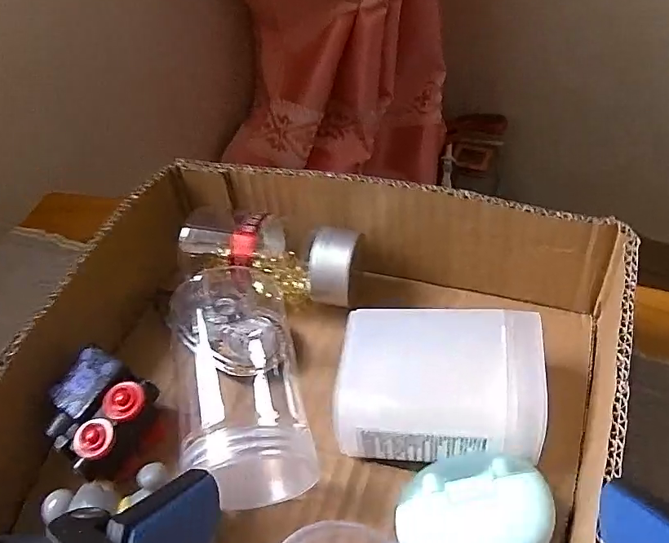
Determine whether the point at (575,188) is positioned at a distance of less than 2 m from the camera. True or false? true
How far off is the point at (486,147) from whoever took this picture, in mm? 972 mm
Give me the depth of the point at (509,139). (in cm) 102.8 cm
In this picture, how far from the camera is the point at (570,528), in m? 0.210 m
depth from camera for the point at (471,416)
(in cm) 21.1 cm
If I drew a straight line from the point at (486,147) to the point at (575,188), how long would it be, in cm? 20.1 cm
